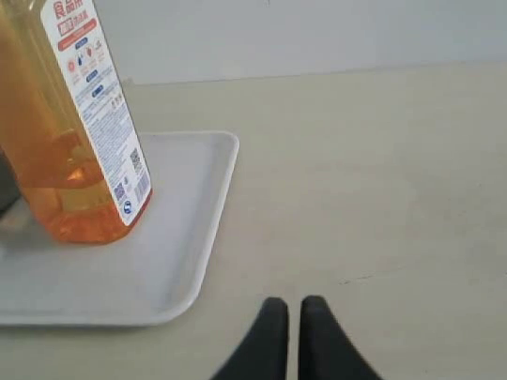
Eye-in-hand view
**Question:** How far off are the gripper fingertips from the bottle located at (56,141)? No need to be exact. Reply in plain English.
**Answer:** Approximately 282 mm.

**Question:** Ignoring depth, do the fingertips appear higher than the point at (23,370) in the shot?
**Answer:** Yes.

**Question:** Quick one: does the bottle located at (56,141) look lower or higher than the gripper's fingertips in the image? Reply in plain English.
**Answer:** The bottle located at (56,141) is higher in the image.

